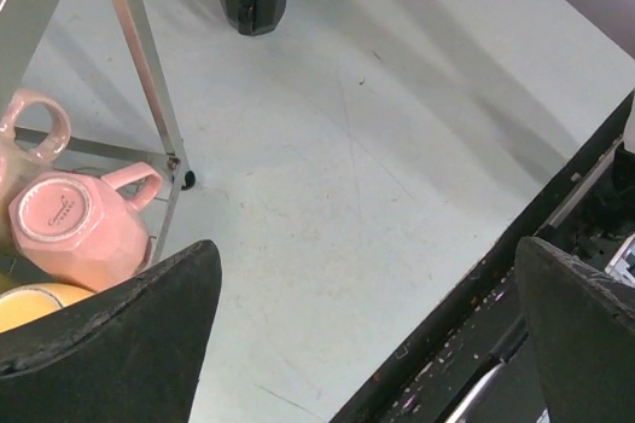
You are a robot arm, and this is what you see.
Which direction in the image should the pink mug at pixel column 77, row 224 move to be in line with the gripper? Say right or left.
Right.

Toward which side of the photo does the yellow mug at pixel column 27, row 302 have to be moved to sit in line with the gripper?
Right.

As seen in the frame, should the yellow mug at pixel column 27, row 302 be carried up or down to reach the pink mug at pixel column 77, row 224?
Up.

